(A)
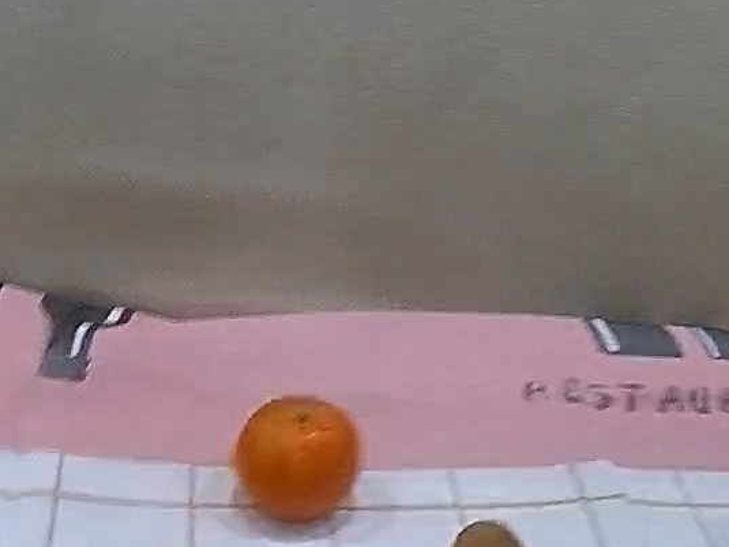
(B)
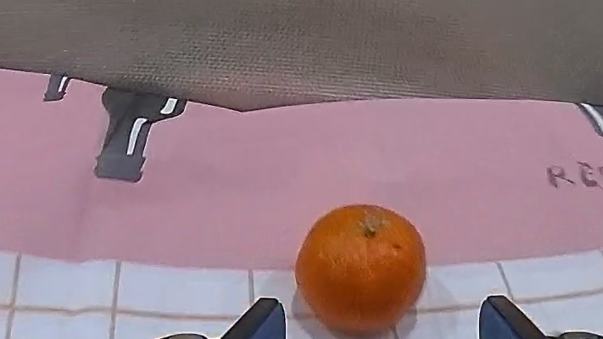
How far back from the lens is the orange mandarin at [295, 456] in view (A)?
about 33.9 cm
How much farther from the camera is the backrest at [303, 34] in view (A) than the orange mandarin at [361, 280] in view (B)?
24.7 cm
